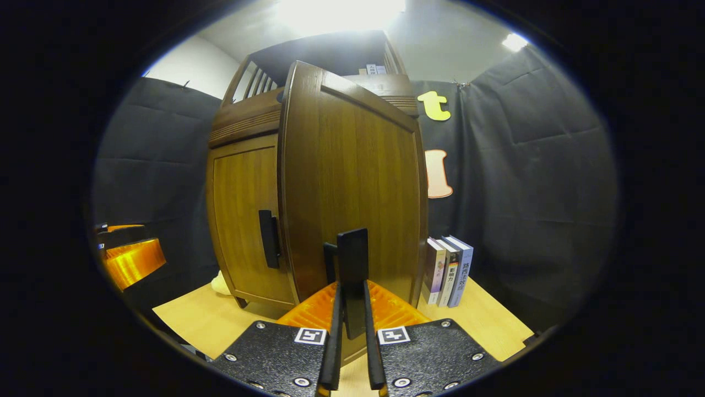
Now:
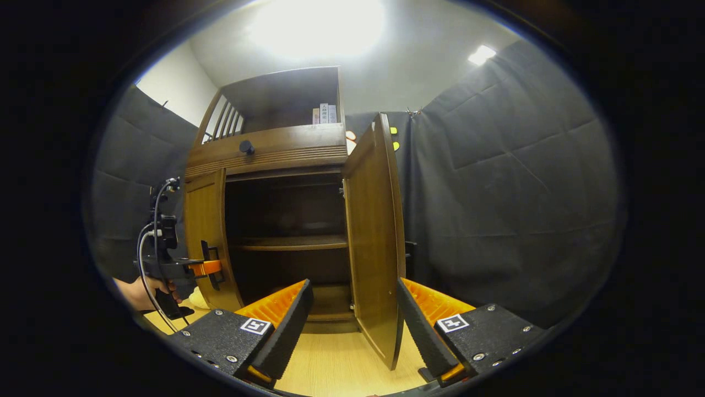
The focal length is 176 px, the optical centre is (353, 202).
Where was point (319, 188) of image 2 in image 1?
hidden
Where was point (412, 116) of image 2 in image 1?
[461, 87]
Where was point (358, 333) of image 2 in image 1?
hidden
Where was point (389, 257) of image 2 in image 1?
moved
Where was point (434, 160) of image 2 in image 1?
[492, 131]
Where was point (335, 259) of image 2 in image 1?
hidden
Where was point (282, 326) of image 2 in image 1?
on the gripper
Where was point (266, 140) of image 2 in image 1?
hidden
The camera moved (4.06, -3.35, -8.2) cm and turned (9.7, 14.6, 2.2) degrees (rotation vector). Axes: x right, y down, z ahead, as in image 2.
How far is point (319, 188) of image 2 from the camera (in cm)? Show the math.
Match in image 1: hidden, so can't triangulate
Depth by eye ≈ 82.8 cm
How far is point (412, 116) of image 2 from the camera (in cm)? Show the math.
Match in image 1: (461, 87)
Lens distortion: too large to triangulate
Depth by eye ≈ 120.0 cm
